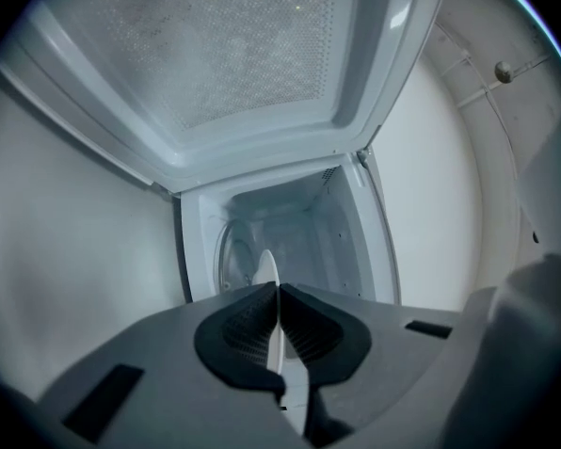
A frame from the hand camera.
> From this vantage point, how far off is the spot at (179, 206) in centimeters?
~17.0 centimeters.
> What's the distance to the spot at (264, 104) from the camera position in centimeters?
~8.4 centimeters.
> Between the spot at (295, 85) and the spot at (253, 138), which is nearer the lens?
The spot at (295, 85).
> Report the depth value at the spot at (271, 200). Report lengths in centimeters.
~31.3 centimeters.
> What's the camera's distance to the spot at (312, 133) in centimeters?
~11.0 centimeters.
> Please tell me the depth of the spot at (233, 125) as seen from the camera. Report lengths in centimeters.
~9.6 centimeters.
